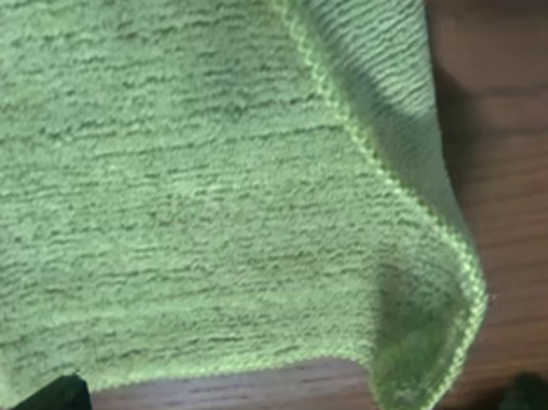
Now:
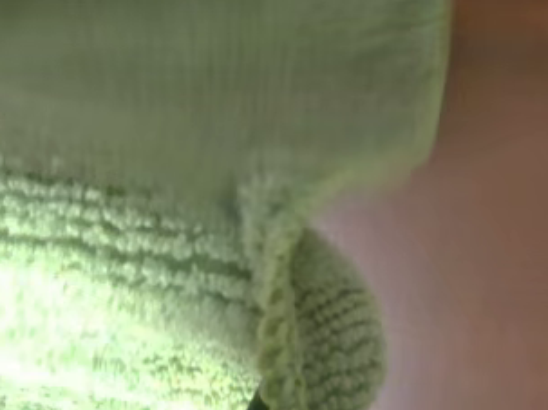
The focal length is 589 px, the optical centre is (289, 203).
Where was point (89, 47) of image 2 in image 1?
out of view
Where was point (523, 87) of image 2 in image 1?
out of view
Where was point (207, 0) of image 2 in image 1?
out of view
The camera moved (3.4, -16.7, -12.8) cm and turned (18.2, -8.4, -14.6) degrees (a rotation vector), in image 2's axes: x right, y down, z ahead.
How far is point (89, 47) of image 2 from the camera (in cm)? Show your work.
Match in image 1: out of view, so can't triangulate
Depth: about 20.7 cm
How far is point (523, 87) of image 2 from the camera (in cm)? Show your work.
Match in image 1: out of view, so can't triangulate
Depth: about 18.7 cm
